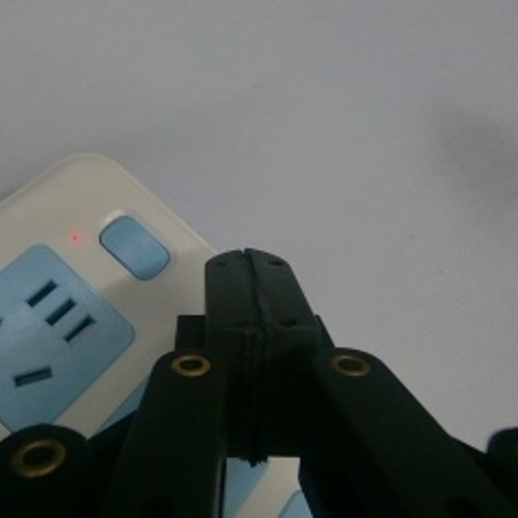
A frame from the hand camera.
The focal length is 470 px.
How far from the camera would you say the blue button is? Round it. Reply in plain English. It's about 0.12 meters away.
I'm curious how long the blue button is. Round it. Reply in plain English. Around 0.02 meters, longest side.
